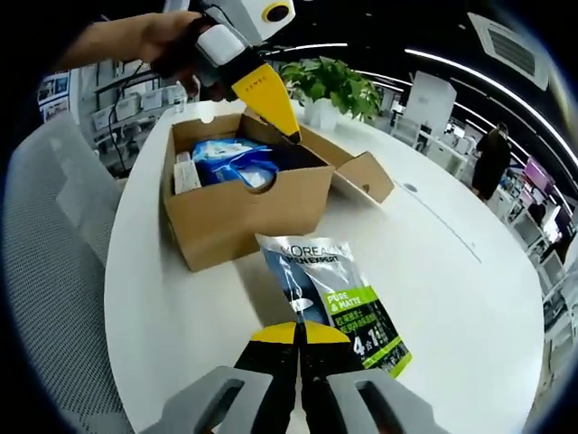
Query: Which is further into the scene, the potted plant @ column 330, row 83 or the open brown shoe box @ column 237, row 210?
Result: potted plant
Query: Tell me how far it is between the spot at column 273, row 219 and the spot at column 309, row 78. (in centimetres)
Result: 62.0
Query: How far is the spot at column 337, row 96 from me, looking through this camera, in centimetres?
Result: 51.2
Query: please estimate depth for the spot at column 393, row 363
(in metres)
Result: 0.117
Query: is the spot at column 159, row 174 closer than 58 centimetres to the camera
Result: yes
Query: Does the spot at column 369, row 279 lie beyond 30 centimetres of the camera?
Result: no
